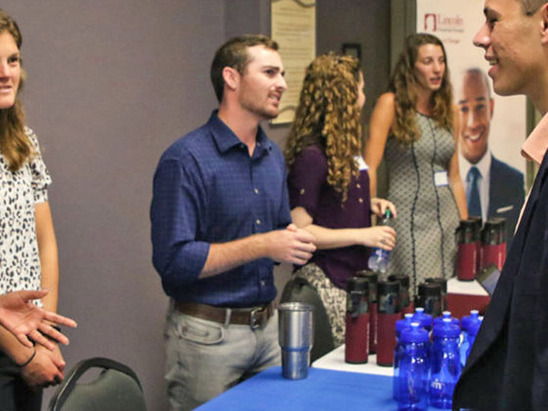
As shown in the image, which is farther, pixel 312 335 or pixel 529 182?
pixel 529 182

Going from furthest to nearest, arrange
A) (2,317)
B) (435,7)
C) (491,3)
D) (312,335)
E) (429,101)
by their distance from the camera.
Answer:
1. (435,7)
2. (429,101)
3. (312,335)
4. (2,317)
5. (491,3)

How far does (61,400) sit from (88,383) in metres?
0.15

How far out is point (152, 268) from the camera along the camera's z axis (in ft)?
15.0

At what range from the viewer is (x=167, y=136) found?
15.2 feet

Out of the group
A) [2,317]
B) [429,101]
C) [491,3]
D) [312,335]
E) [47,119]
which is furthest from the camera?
[429,101]

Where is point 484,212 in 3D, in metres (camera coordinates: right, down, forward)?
(1.49, 0.05, 6.64)

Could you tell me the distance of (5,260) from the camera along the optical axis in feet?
8.69

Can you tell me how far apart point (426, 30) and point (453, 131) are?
2009 millimetres

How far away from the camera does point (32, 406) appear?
9.08ft

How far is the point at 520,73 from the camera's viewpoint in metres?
1.46

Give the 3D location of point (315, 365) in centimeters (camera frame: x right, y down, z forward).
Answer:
(13, 50, 288)

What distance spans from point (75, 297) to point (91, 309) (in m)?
0.15

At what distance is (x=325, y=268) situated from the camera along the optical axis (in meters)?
3.72

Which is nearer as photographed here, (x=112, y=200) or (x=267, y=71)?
(x=267, y=71)

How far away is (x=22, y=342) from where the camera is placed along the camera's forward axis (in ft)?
7.38

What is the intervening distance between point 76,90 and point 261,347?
4.70ft

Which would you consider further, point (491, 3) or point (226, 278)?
point (226, 278)

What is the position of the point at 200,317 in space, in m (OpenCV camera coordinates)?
(-0.24, 0.37, 3.05)

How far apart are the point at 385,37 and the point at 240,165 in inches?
159

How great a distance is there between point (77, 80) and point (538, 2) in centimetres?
272

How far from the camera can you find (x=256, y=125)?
3.27 m

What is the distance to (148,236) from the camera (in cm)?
447
